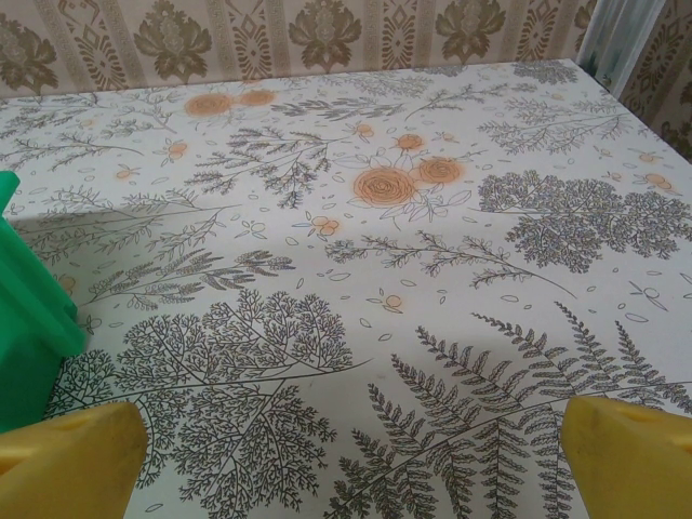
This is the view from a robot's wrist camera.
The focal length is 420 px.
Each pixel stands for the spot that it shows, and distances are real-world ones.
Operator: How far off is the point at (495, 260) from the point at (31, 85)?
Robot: 45.4 centimetres
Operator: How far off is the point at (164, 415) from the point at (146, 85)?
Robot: 35.9 centimetres
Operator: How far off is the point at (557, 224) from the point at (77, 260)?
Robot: 27.9 centimetres
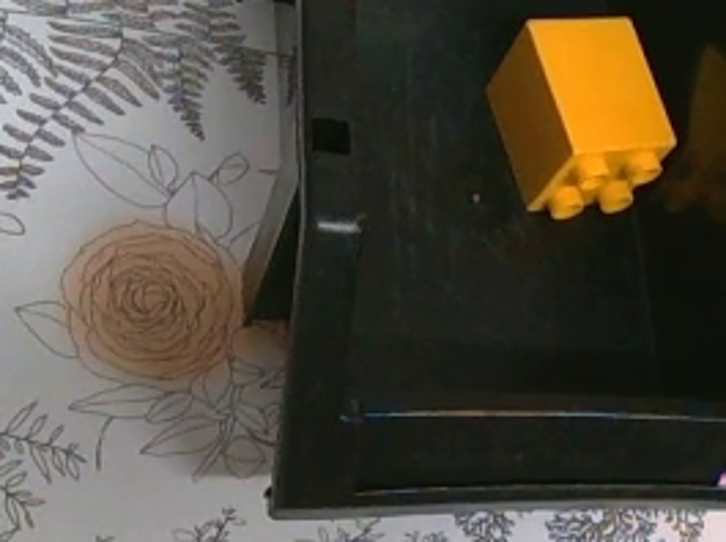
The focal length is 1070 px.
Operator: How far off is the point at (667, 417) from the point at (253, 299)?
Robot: 9.5 centimetres
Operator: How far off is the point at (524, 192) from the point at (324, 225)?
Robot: 11.4 centimetres
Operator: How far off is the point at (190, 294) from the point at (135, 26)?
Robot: 7.2 centimetres
